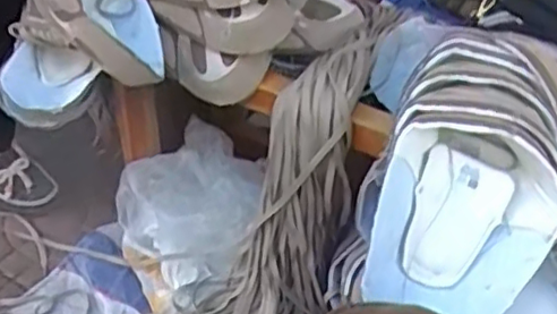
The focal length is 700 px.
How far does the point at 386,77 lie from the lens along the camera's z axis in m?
0.854

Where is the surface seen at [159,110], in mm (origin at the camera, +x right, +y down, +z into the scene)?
(-173, -67, 1012)

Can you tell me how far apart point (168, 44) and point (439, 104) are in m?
0.355

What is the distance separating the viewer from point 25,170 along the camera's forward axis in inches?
41.73

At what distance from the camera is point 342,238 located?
855 mm

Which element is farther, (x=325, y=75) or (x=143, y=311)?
(x=143, y=311)

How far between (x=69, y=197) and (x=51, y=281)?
16.3 cm

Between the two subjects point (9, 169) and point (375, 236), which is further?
point (9, 169)

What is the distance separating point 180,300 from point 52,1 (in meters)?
0.401

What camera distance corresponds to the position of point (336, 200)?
0.825 meters

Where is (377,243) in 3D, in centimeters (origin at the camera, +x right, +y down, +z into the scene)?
(9.6, 8.3, 67.8)

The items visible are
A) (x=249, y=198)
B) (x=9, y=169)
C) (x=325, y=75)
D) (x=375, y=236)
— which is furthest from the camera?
(x=9, y=169)

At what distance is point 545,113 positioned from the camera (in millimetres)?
720

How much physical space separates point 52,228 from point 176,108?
271mm

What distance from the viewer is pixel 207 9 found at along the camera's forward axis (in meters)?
0.833

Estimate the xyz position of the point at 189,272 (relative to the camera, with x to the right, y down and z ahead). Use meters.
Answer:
(-0.114, 0.148, 0.897)

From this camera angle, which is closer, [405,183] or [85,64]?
[405,183]

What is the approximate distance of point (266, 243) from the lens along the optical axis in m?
0.859

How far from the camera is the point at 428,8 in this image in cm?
169.0

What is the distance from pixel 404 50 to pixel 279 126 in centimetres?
18.8

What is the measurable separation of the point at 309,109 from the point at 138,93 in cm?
28.0

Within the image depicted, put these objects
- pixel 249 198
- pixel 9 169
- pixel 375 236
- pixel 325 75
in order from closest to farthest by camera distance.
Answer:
pixel 375 236 → pixel 325 75 → pixel 249 198 → pixel 9 169

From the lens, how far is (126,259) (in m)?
0.982
